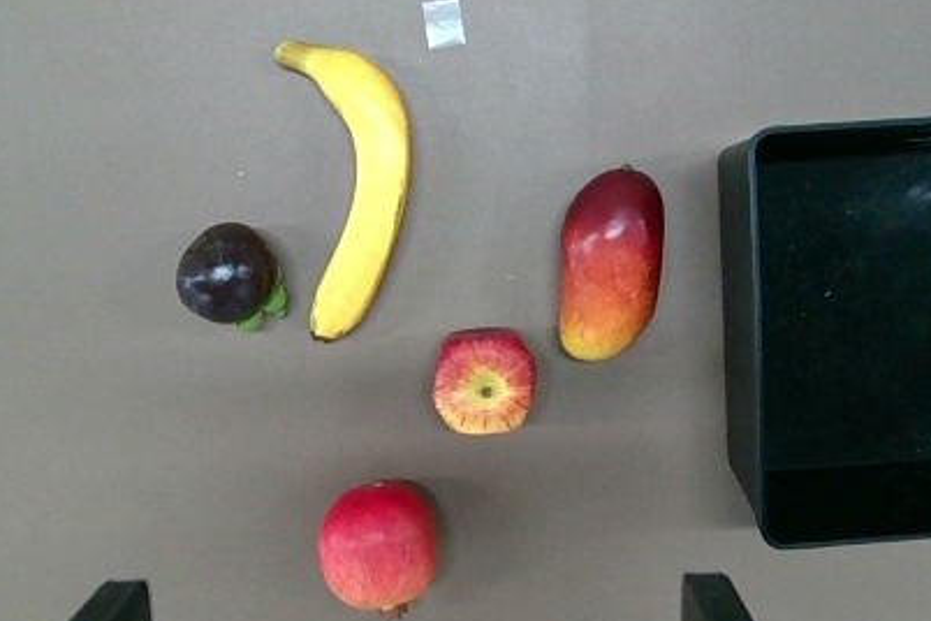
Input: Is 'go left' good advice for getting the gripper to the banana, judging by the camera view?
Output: Yes.
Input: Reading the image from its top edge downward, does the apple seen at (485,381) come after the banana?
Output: Yes.
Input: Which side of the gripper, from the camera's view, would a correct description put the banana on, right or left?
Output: Left.
